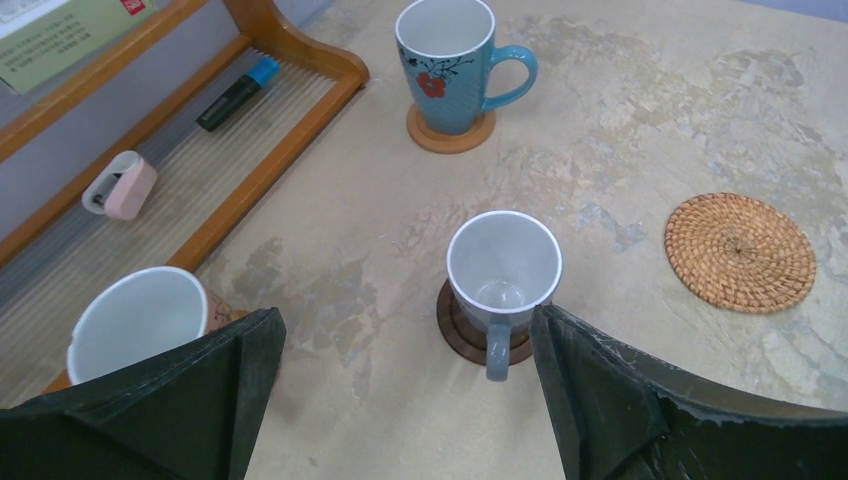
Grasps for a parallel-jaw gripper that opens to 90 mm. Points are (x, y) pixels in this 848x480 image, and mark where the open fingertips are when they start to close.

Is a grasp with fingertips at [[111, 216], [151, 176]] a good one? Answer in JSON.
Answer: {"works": false, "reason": "too_narrow"}

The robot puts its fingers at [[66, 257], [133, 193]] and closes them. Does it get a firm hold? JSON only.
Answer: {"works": false, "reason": "finger_hits_object"}

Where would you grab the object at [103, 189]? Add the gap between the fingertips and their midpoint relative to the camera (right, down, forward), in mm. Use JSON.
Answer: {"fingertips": [[109, 234], [161, 162]], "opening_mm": 88, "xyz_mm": [-292, -47, 422]}

